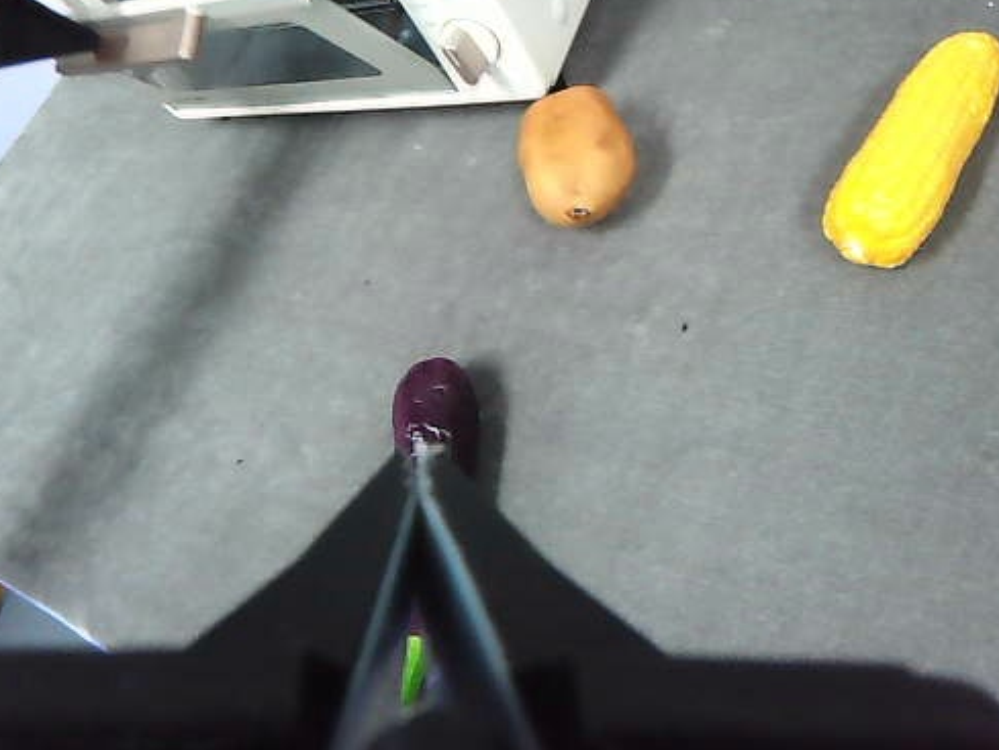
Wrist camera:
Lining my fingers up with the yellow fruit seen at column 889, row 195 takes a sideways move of 0.20 meters right.
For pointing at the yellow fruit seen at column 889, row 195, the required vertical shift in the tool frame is down.
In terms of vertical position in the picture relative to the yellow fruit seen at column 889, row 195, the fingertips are further down.
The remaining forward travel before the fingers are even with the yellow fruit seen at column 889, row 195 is 0.28 meters.
